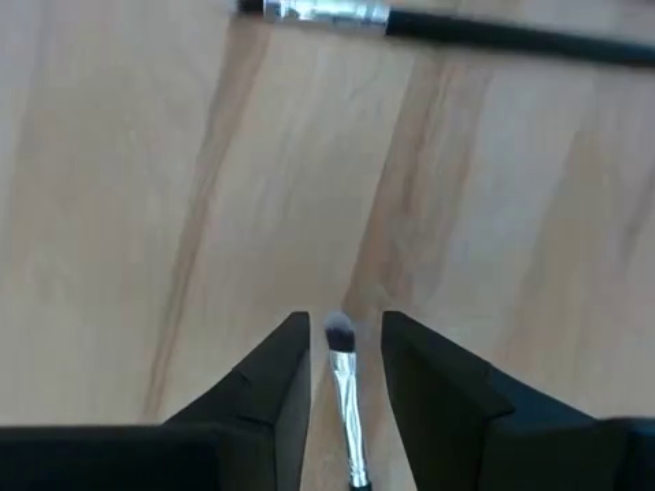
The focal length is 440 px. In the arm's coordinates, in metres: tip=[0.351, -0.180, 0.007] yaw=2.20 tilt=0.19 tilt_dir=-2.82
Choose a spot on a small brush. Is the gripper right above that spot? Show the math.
Small brush: pixel (337, 325)
Where the gripper would land: (334, 312)
Gap right in the image ≈ 0.001 m
Gap up in the image ≈ -0.004 m
Image right, in the arm's axes = (cos(yaw), sin(yaw)) = (cos(2.20), sin(2.20)) = (-0.589, 0.808)
Image up, in the arm's axes = (-sin(yaw), cos(yaw)) = (-0.808, -0.589)
Move = gap right * image right + gap up * image up = 0.001 * (-0.589, 0.808) + (-0.004) * (-0.808, -0.589) = (0.003, 0.003) m
Goal = tip + move = (0.351, -0.180) + (0.003, 0.003) = (0.354, -0.177) m
Distance to move = sqrt(0.003^2 + 0.003^2) = 0.004 m
Lined up (within 0.02 m)? 0.004 < 0.02, so yes
